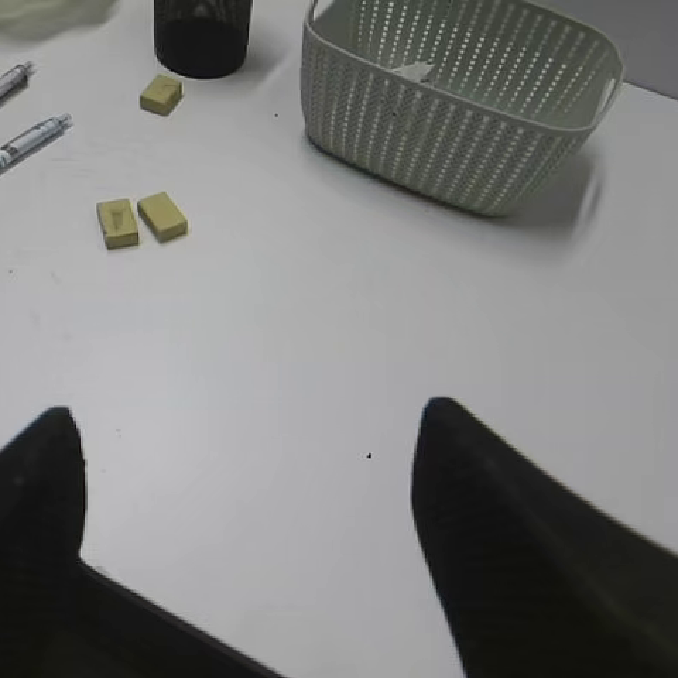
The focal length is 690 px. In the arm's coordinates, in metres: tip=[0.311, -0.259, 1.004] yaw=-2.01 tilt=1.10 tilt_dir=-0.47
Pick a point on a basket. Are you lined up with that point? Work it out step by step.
Basket: at (459, 99)
Going straight down, the gripper lands: below the picture
Gap right in the picture ≈ 0.143 m
Gap up in the picture ≈ 0.310 m
Picture right, in the arm's axes = (cos(yaw), sin(yaw)) = (cos(-2.01), sin(-2.01)) = (-0.425, -0.905)
Picture up, in the arm's axes = (-sin(yaw), cos(yaw)) = (0.905, -0.425)
Move = gap right * picture right + gap up * picture up = 0.143 * (-0.425, -0.905) + 0.310 * (0.905, -0.425) = (0.220, -0.261) m
New position = tip + move = (0.311, -0.259) + (0.220, -0.261) = (0.531, -0.520) m
Distance to move = sqrt(0.220^2 + (-0.261)^2) = 0.341 m
Lined up (within 0.02 m)? 0.341 >= 0.02, so no
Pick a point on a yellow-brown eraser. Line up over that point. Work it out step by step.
Yellow-brown eraser: at (158, 211)
Going straight down, the gripper lands: below the picture
Gap right in the picture ≈ -0.041 m
Gap up in the picture ≈ 0.283 m
Picture right, in the arm's axes = (cos(yaw), sin(yaw)) = (cos(-2.01), sin(-2.01)) = (-0.425, -0.905)
Picture up, in the arm's axes = (-sin(yaw), cos(yaw)) = (0.905, -0.425)
Move = gap right * picture right + gap up * picture up = -0.041 * (-0.425, -0.905) + 0.283 * (0.905, -0.425) = (0.274, -0.083) m
New position = tip + move = (0.311, -0.259) + (0.274, -0.083) = (0.585, -0.342) m
Distance to move = sqrt(0.274^2 + (-0.083)^2) = 0.286 m
Already lined up (within 0.02 m)? 0.286 >= 0.02, so no
